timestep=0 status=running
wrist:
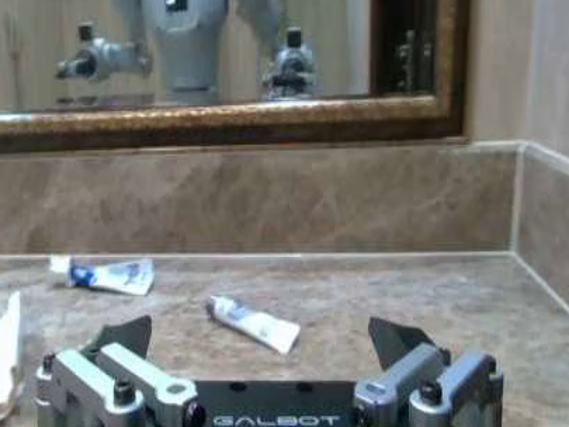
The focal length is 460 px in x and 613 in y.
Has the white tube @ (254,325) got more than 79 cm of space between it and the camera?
no
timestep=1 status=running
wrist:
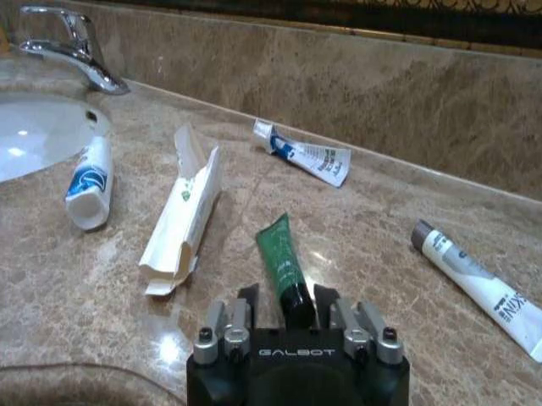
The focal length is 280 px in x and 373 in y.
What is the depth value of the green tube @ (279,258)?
23.2 cm
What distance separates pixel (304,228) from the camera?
29.4 cm
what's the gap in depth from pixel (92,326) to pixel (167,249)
3.3 cm
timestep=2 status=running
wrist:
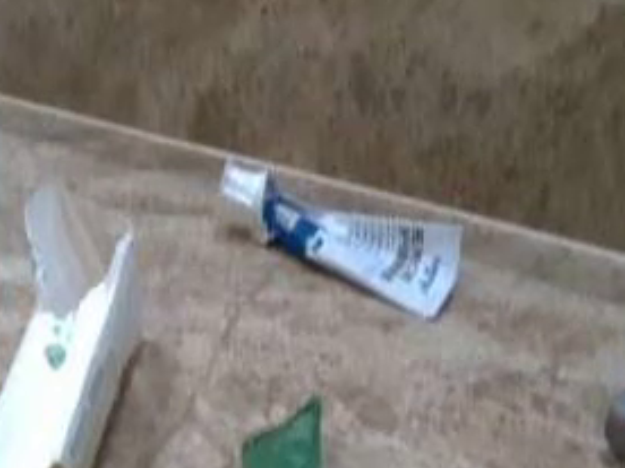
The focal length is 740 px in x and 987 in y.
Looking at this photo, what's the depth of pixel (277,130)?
52.7 cm
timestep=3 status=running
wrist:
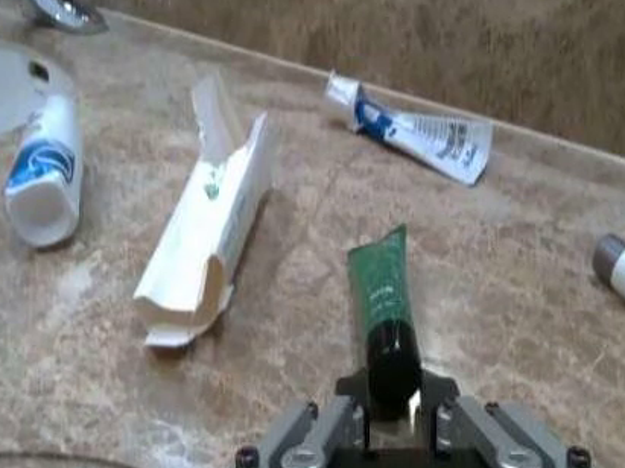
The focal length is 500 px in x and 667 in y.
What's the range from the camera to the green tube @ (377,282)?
24.5 cm
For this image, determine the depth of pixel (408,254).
30.3 cm
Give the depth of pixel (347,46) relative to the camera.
51.7 cm
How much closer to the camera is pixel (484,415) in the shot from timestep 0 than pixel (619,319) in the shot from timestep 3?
8.8 cm
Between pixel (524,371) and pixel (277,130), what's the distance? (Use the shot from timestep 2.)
24.3 cm
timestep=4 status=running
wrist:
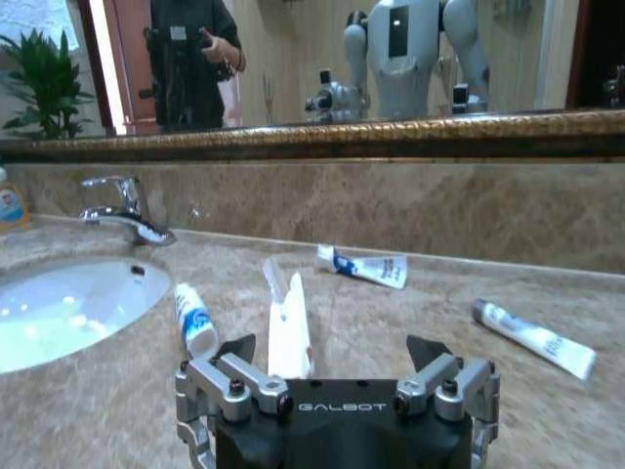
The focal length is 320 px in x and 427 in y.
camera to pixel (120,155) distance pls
76.7 cm
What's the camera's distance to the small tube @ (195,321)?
37.3 cm
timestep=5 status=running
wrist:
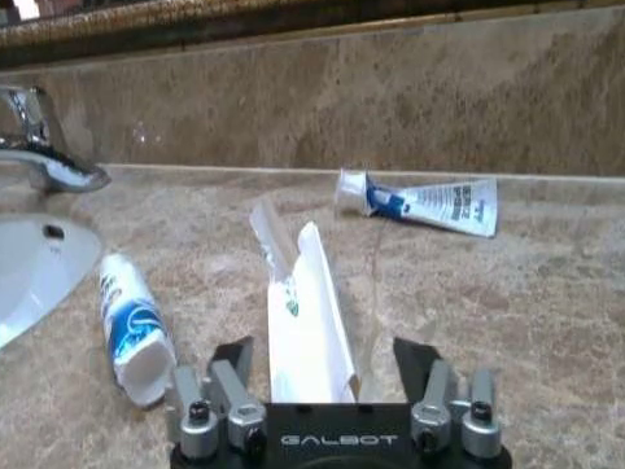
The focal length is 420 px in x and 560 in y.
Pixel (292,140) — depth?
52.9 cm
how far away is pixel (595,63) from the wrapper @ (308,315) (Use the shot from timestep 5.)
31.8 cm
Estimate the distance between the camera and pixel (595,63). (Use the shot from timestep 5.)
37.9 cm
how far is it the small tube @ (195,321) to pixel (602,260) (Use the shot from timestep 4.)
55.6 cm
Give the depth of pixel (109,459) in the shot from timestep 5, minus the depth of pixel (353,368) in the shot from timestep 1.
11.8 cm
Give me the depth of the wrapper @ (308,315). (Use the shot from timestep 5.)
27.4 cm
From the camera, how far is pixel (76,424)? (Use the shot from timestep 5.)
26.2 cm
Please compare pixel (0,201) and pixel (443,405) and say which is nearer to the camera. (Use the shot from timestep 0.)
pixel (443,405)
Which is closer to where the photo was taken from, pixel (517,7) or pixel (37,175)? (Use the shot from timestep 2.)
pixel (517,7)
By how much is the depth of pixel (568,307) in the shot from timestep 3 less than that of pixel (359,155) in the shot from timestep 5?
24.0 cm
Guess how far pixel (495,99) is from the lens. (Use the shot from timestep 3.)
43.4 cm
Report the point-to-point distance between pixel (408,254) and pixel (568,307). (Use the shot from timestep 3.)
9.5 cm
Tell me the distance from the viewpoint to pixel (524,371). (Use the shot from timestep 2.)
34.7 cm
